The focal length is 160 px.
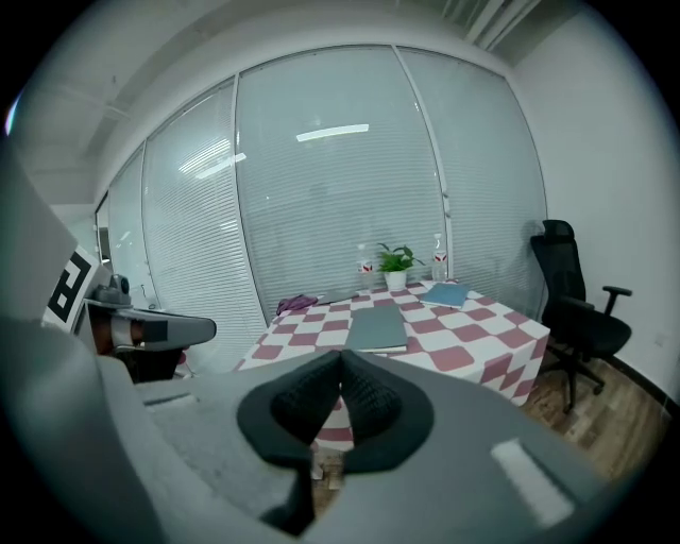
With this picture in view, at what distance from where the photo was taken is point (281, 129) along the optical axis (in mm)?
678

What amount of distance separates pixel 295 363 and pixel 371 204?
0.806 m

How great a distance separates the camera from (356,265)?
830 mm

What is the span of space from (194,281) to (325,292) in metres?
0.905

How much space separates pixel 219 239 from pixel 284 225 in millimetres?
424

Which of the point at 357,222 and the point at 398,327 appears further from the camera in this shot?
the point at 357,222

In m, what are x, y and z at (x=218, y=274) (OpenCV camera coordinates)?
(-0.756, 0.012, 0.848)

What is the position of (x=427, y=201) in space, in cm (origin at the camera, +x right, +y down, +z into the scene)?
(45.6, -37.6, 74.3)

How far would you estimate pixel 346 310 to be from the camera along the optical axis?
0.610 m

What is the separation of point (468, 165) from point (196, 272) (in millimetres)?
1817

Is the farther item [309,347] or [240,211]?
[240,211]

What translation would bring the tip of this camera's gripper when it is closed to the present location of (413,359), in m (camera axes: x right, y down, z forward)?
(0.162, 0.132, 0.193)

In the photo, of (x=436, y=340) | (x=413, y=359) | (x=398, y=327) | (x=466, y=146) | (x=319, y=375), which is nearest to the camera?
(x=319, y=375)

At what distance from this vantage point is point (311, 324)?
1.775 feet

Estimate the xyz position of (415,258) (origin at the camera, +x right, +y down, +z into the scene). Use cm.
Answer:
(39.5, -7.4, 79.7)

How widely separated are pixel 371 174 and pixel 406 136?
312 millimetres

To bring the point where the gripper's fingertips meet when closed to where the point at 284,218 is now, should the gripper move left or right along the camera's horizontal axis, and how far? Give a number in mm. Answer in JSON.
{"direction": "left", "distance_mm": 289}

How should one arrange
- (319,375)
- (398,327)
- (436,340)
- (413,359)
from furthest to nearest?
(398,327) → (436,340) → (413,359) → (319,375)

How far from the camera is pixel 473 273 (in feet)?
2.649

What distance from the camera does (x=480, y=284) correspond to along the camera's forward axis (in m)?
0.821

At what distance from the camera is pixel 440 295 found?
0.556m

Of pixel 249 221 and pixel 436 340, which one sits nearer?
pixel 436 340

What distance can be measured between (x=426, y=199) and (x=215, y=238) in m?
1.217

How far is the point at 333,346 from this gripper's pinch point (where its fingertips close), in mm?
323

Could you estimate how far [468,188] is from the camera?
70.9 centimetres

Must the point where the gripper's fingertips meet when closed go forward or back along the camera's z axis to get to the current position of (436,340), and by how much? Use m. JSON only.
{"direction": "forward", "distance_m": 0.233}

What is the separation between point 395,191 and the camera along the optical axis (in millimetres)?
741
